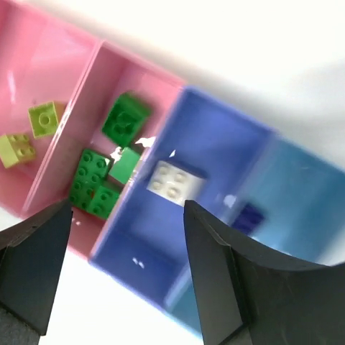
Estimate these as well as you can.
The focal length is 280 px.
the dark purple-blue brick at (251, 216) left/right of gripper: Right
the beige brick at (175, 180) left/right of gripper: Right
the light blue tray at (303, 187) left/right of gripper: Right
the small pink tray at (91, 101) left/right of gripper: Left
